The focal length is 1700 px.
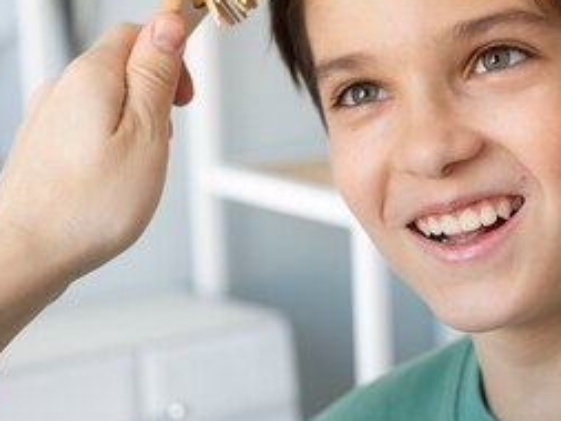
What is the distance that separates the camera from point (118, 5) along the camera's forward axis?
59.2 inches

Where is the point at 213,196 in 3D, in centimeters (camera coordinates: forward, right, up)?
(152, -6, 1)

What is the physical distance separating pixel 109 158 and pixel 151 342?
73 cm

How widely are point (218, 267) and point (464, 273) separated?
82 cm

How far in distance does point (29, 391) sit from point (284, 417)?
0.23 meters

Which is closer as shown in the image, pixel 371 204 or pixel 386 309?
pixel 371 204

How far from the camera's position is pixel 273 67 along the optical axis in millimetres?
1602

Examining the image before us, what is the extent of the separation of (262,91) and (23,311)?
0.99 metres

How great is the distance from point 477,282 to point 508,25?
11 centimetres

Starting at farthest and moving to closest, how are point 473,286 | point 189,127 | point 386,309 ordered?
point 189,127 → point 386,309 → point 473,286

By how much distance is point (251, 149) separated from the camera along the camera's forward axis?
5.27 ft

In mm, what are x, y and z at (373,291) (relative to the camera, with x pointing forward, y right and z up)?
(1302, 71, -62)

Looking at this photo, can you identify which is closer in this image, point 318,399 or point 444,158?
point 444,158

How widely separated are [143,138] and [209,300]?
0.86 metres

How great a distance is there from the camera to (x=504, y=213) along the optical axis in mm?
728

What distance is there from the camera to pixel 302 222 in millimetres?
1636

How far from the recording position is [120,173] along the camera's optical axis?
2.16 ft

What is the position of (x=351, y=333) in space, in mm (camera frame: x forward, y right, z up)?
(1659, 69, -119)

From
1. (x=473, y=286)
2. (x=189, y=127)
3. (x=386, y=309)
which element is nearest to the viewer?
(x=473, y=286)

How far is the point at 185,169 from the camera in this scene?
5.19ft

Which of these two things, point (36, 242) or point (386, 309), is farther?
point (386, 309)

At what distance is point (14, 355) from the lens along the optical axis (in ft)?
4.41

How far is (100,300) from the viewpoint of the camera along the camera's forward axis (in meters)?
1.54
